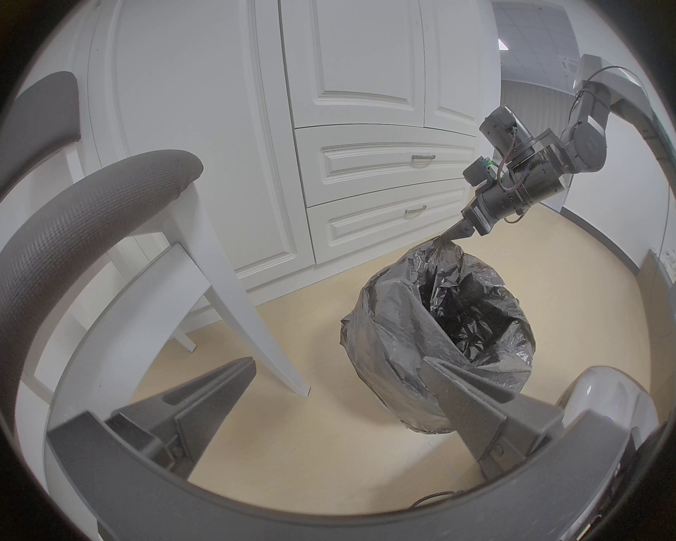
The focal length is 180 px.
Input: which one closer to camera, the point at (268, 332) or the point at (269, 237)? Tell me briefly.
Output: Pretty sure it's the point at (268, 332).
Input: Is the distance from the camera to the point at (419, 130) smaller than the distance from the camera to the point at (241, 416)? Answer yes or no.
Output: No
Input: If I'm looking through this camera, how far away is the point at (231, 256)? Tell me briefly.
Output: 41.2 cm, roughly.
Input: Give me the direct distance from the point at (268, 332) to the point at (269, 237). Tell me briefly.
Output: approx 29.6 cm
